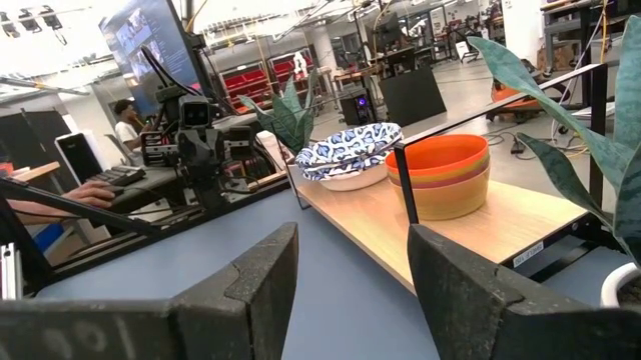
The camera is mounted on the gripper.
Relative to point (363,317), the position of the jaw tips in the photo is higher.
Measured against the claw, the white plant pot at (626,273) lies right.
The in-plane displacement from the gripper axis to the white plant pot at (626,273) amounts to 6.7 in to the right and 2.6 in down.
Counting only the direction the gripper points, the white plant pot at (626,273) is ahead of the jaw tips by 2.7 in.
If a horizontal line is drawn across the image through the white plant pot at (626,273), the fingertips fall above it.
